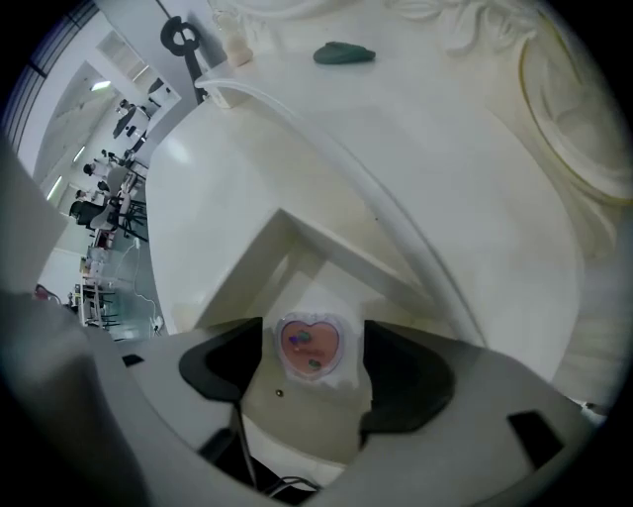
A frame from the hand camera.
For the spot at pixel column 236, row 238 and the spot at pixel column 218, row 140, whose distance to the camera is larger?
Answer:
The spot at pixel column 218, row 140
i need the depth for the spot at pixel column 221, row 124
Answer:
23.1 cm
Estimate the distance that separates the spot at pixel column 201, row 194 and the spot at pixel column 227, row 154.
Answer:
7.7 cm
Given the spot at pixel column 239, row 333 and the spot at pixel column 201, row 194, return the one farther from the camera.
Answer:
The spot at pixel column 201, row 194
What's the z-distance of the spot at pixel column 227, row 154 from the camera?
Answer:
19.8 cm
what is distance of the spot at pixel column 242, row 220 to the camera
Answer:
16.5 cm
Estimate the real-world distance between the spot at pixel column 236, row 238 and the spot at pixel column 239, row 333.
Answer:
12.6 cm
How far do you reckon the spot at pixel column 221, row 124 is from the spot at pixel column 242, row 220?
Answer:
27.0 cm
